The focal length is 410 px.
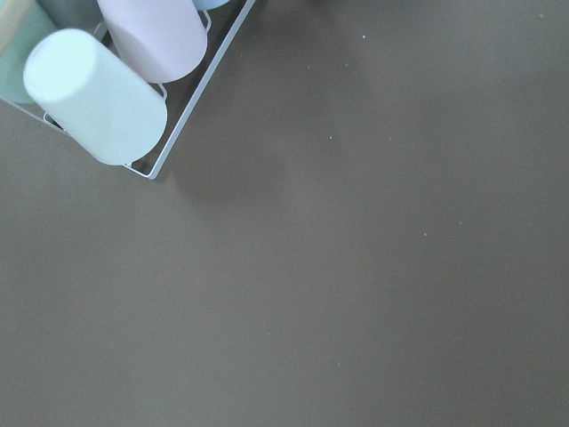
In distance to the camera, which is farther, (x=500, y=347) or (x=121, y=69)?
(x=500, y=347)

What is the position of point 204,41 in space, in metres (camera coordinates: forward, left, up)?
(0.349, 0.068, 0.148)

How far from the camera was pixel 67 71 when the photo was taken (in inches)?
10.77

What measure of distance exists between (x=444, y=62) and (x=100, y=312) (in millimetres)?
429

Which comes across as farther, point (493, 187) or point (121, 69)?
point (493, 187)

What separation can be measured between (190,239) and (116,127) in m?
0.146

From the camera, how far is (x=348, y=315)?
0.402 m

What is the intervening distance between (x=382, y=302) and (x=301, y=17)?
0.304 meters

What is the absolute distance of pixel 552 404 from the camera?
0.385 m

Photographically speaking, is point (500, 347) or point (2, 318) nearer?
point (500, 347)

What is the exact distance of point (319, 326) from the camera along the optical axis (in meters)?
0.403

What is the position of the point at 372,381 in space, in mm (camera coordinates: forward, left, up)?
(396, -83, -158)

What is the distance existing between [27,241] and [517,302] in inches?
19.43

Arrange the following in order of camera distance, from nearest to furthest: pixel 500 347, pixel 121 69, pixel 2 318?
1. pixel 121 69
2. pixel 500 347
3. pixel 2 318

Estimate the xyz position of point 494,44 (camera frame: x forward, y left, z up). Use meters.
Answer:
(0.419, -0.213, 0.174)

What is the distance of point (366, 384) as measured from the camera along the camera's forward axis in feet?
1.297

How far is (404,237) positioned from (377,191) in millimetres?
52

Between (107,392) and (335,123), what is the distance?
0.352 meters

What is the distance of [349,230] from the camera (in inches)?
16.15

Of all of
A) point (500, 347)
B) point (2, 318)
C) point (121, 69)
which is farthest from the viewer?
point (2, 318)

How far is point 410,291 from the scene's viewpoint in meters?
0.402

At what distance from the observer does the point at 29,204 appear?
1.410 feet

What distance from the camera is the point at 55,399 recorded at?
0.409m
